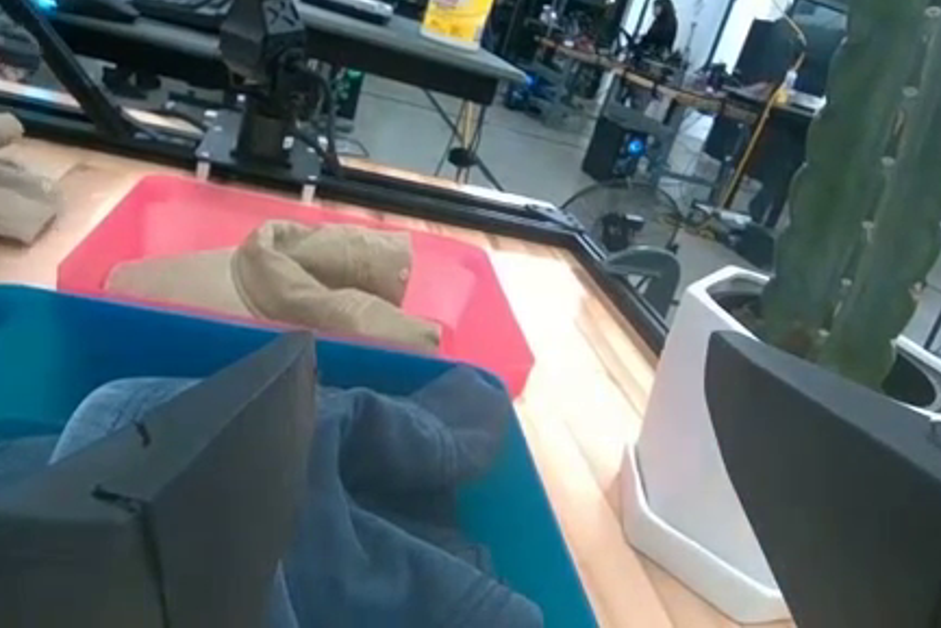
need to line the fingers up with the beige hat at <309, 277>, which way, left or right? left
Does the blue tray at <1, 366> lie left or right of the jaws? left
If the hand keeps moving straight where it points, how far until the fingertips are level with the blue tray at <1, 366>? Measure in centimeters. 18.7
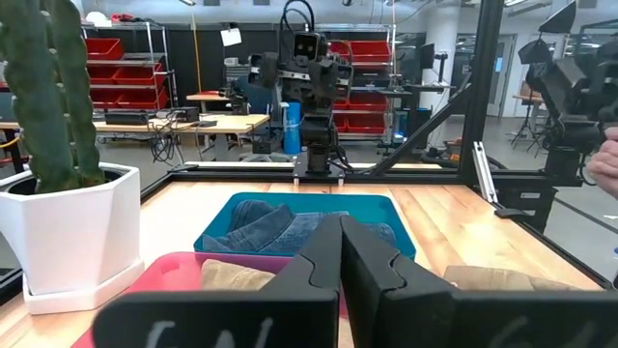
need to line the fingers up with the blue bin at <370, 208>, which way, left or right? right
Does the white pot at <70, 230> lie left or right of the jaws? left
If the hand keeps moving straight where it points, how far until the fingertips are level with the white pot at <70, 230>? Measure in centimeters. 19.3
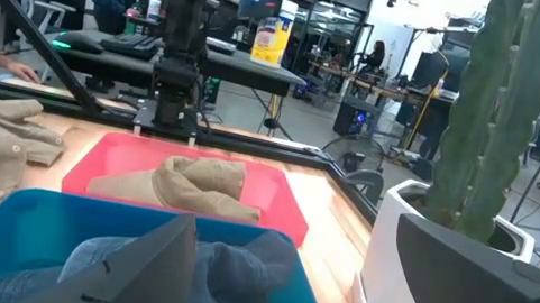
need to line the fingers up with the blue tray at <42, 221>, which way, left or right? left
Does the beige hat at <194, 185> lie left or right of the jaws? left
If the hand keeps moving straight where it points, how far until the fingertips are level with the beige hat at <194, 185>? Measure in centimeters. 29.5
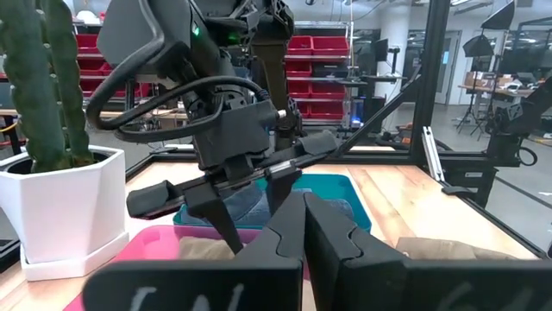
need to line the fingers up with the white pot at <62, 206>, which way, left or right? left
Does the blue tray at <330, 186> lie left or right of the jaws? right
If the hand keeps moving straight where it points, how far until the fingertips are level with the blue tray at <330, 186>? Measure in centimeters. 36.3
